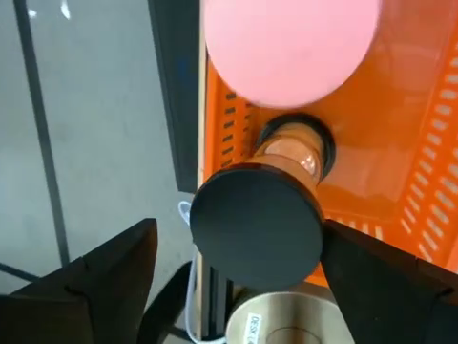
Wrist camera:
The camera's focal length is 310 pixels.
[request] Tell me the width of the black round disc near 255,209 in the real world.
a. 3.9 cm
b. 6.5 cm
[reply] a
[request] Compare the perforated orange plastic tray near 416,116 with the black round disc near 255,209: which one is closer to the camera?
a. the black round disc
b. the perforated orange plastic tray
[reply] a
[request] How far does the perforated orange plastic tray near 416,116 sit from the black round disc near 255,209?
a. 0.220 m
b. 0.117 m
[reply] b
